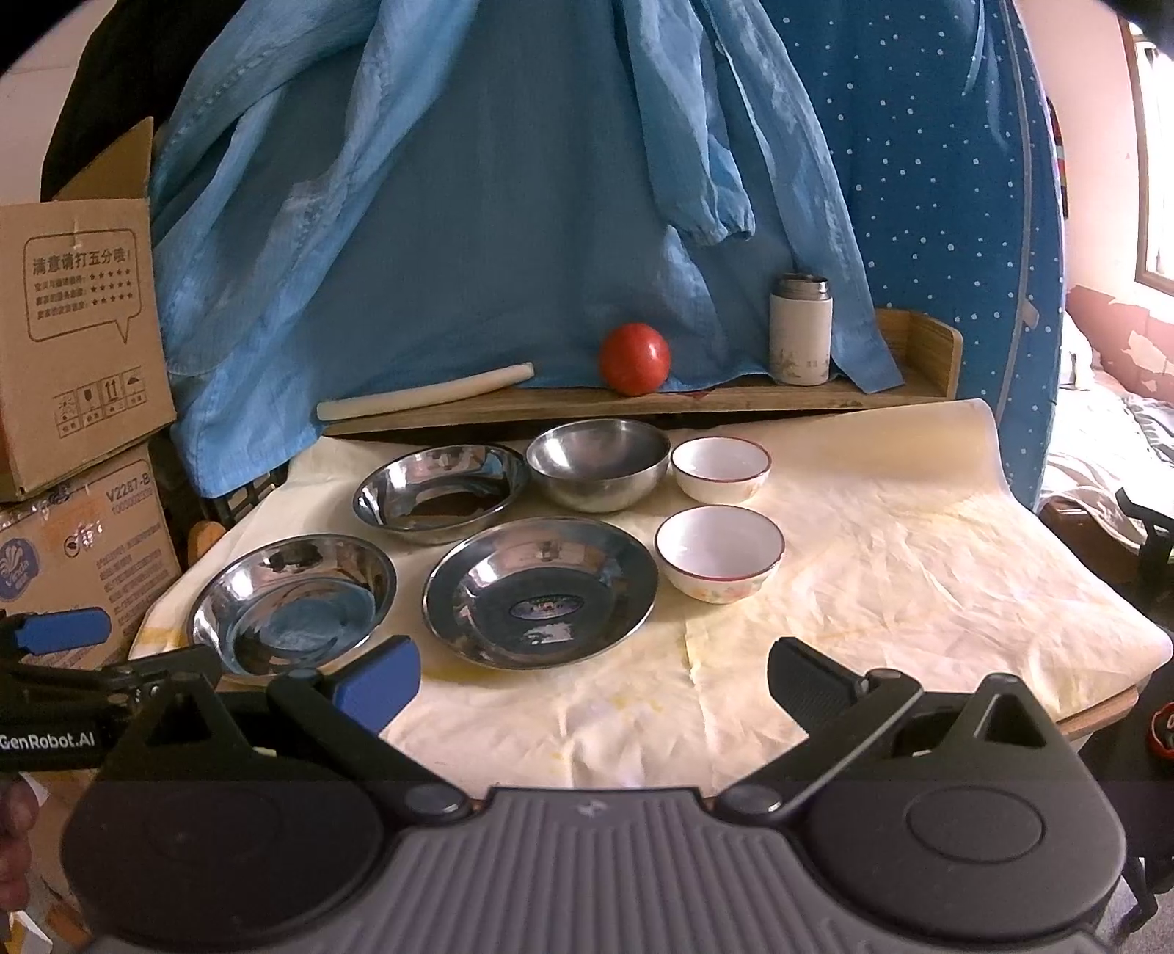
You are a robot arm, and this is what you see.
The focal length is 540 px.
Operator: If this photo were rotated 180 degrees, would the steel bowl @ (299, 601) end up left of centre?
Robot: No
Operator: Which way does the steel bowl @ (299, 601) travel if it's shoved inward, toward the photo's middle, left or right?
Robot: Right
